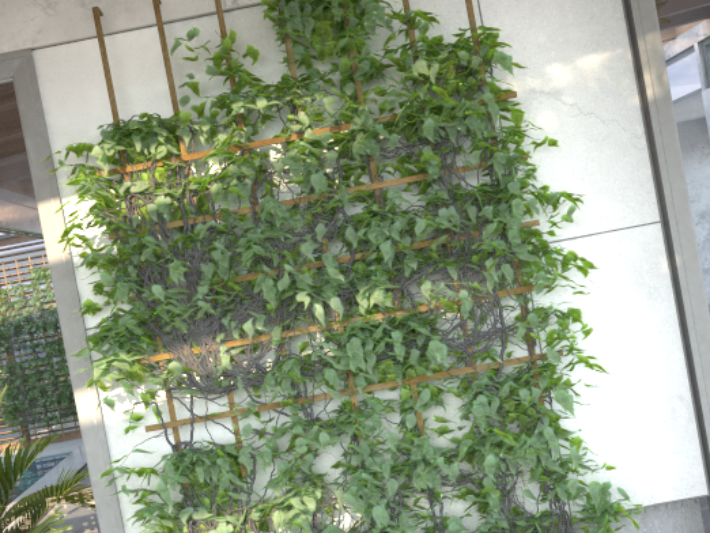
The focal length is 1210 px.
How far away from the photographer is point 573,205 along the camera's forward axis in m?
3.95

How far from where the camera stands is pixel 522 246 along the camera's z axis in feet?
13.1

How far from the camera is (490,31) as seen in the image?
13.1 feet

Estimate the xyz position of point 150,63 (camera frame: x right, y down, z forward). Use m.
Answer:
(-0.69, -0.69, 4.08)

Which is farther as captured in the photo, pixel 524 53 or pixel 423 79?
pixel 524 53

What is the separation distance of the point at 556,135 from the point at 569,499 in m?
1.21

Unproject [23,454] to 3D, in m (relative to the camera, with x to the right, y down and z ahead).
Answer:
(-1.14, 0.65, 4.06)

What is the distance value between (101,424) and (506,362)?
1375mm

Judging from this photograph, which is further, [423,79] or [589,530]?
[589,530]

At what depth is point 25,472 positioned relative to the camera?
406 centimetres

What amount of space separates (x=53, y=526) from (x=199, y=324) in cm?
90

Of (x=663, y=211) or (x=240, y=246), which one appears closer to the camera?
(x=240, y=246)

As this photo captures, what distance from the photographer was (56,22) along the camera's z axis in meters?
4.03

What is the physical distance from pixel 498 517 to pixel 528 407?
0.38 metres

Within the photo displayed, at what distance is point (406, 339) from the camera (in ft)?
13.1

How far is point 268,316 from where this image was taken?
395 cm

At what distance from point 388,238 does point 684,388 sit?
3.77 ft

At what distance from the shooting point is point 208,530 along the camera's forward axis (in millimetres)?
3914

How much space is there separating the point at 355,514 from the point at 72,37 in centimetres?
188

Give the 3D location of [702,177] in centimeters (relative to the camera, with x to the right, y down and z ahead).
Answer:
(116, -30, 421)

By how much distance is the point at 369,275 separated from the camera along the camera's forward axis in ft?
13.0
